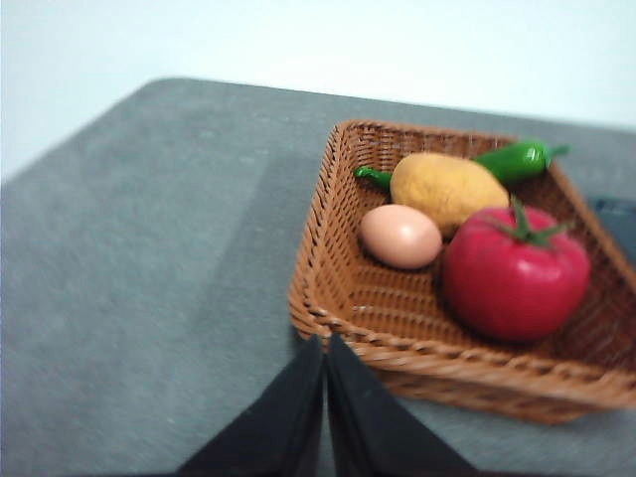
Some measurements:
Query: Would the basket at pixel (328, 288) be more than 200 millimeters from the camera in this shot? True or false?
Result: True.
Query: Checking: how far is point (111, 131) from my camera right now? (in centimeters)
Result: About 49.9 centimeters.
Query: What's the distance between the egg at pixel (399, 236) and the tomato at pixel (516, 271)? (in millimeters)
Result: About 86 millimeters.
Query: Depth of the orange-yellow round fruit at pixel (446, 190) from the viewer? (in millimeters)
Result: About 336 millimeters.
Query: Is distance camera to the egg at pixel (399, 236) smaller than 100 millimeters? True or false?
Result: False.
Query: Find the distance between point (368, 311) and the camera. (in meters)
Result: About 0.291 meters.
